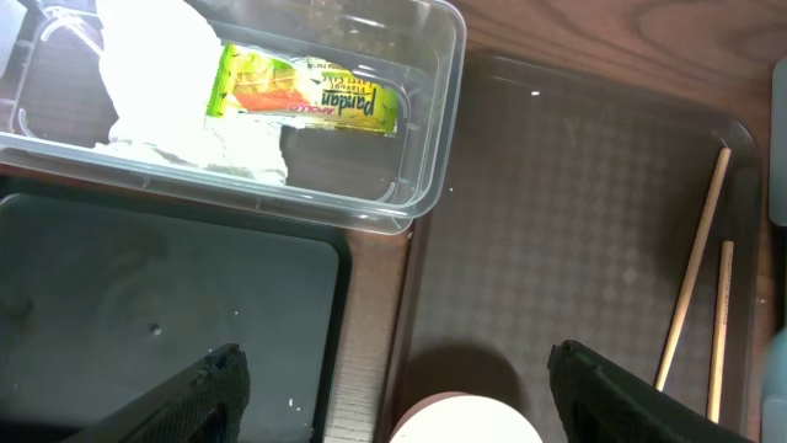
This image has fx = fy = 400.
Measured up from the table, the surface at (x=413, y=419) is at 4.5 centimeters.
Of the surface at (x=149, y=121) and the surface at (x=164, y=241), the surface at (x=164, y=241) is lower.
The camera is 31.9 centimeters above the table.
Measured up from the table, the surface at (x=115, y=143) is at 2.0 centimeters.
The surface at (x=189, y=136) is 2.9 centimeters above the table.
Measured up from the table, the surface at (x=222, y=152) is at 2.3 centimeters.
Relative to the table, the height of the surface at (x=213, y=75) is 4.1 centimeters.
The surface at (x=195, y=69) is 4.1 centimeters above the table.
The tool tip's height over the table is 22.1 centimeters.
